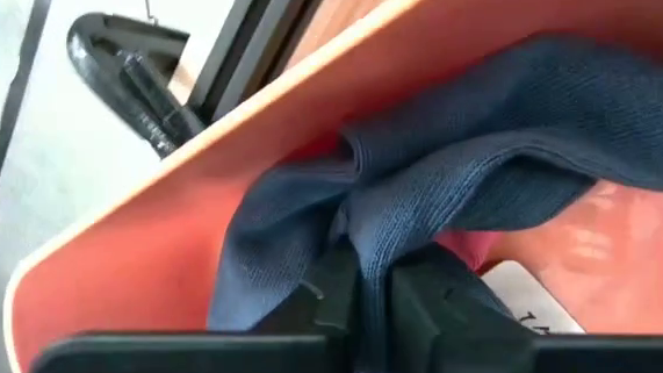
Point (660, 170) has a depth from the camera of 87 mm.
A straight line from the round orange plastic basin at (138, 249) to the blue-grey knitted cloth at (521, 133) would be 113 mm long.
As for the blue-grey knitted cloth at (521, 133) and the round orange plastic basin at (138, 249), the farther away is the round orange plastic basin.
